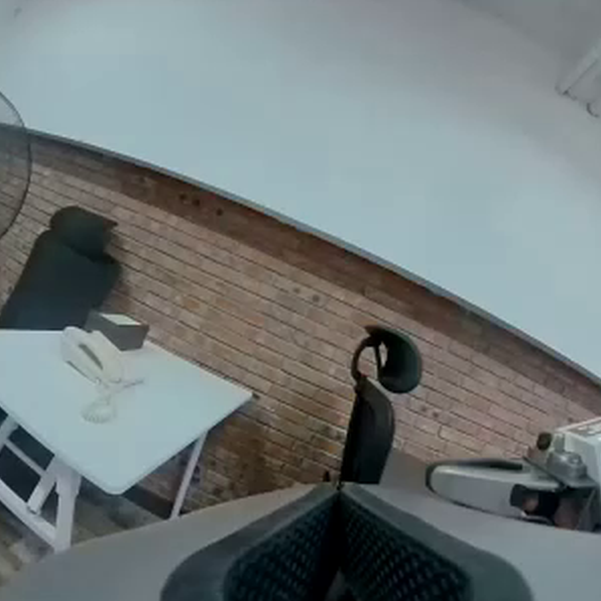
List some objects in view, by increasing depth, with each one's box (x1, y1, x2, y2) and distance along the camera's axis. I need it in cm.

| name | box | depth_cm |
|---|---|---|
| white table telephone | [61, 327, 141, 422] | 62.3 |
| dark gray box | [85, 313, 147, 351] | 88.9 |

